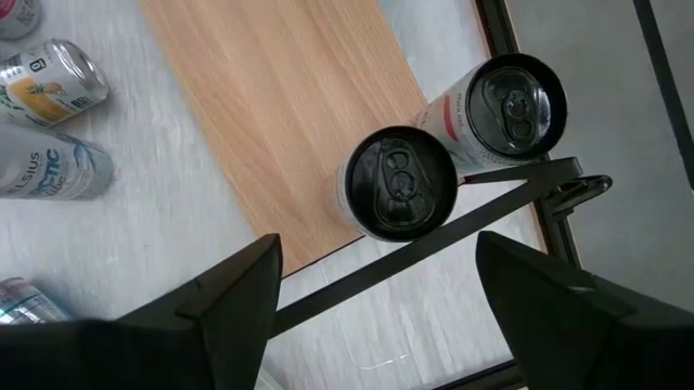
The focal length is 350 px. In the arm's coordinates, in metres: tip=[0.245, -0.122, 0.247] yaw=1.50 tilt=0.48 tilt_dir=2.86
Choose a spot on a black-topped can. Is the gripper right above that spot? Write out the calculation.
Black-topped can: pixel (398, 181)
Where the gripper would land: (330, 240)
Error right in the picture ≈ 0.020 m
Error up in the picture ≈ 0.030 m
Picture right, in the arm's axes = (cos(yaw), sin(yaw)) = (cos(1.50), sin(1.50)) = (0.071, 0.997)
Picture up, in the arm's axes = (-sin(yaw), cos(yaw)) = (-0.997, 0.071)
Move = error right · picture right + error up · picture up = 0.020 · (0.071, 0.997) + 0.030 · (-0.997, 0.071) = (-0.028, 0.022) m
Goal = tip + move = (0.245, -0.122) + (-0.028, 0.022) = (0.217, -0.100) m
Length of the move = √((-0.028)² + 0.022²) = 0.036 m
Lined up (within 0.02 m)? 0.036 ≥ 0.02, so no
